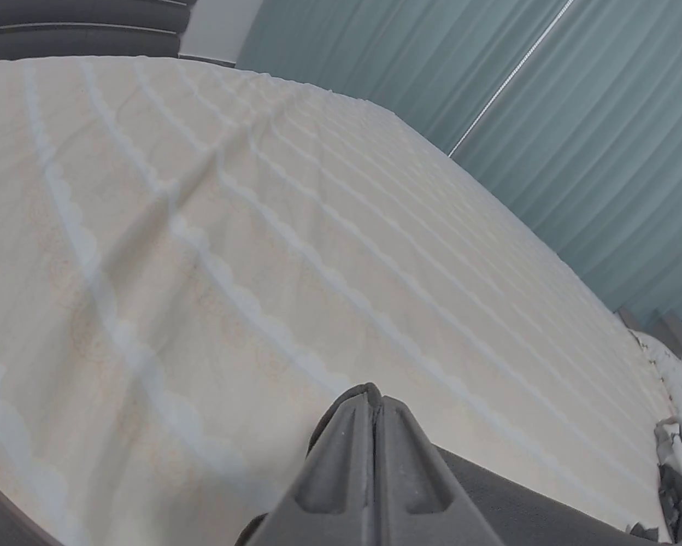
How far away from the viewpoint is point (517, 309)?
39.3cm

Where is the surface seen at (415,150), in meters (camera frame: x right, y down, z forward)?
(0.217, -0.364, 0.779)

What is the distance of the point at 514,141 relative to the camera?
1.145 metres

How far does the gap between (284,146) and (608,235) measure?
160.6cm

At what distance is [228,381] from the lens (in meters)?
0.148

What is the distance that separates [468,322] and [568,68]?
57.36 inches

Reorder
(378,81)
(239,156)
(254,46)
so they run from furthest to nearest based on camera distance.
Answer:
1. (254,46)
2. (378,81)
3. (239,156)

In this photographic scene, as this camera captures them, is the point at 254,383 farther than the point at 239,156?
No

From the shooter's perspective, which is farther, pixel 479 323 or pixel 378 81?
pixel 378 81

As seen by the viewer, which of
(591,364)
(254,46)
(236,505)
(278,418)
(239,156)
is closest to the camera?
(236,505)

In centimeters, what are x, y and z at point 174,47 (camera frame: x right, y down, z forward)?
(-108.1, -137.1, 133.5)

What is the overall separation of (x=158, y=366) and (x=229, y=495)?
72 mm

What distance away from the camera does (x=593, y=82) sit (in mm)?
827

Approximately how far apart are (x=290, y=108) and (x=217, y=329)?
1.541 feet

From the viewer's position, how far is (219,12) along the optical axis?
4.352 ft

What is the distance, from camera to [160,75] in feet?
1.071

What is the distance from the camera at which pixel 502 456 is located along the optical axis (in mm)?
192

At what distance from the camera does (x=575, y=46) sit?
31.25 inches

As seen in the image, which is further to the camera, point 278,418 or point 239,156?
point 239,156

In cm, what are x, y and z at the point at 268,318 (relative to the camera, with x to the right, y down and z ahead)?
(-4.8, 3.0, 18.7)

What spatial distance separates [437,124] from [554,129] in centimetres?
59.1

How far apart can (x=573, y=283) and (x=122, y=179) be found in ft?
3.748

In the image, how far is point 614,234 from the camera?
1.051m
